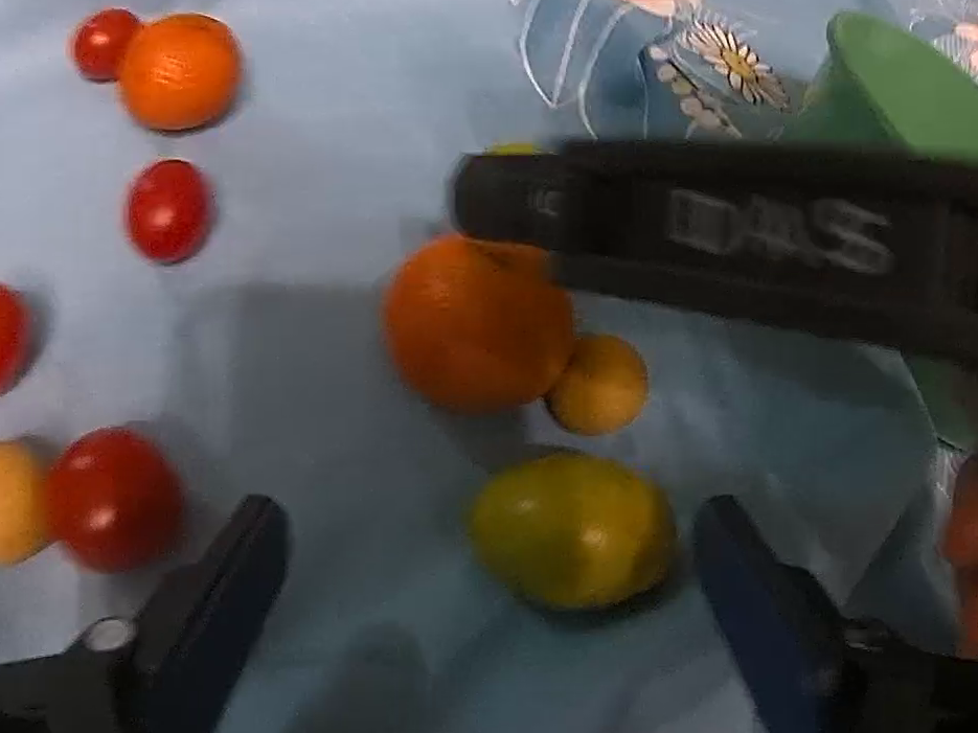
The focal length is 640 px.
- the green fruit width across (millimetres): 44
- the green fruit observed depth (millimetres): 124
